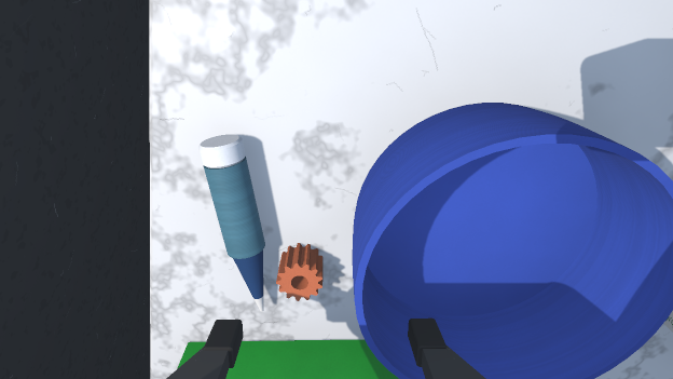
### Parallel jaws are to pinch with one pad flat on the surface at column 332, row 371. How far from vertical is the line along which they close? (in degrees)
90°

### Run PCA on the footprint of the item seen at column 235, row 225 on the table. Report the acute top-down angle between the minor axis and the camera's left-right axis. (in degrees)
5°

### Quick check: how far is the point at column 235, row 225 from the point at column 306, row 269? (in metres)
0.037 m

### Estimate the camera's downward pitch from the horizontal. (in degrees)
65°

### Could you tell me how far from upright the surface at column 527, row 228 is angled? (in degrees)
90°

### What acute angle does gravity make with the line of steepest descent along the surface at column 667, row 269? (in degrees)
0°

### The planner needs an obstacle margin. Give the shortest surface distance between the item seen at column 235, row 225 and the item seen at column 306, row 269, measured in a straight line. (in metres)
0.006 m

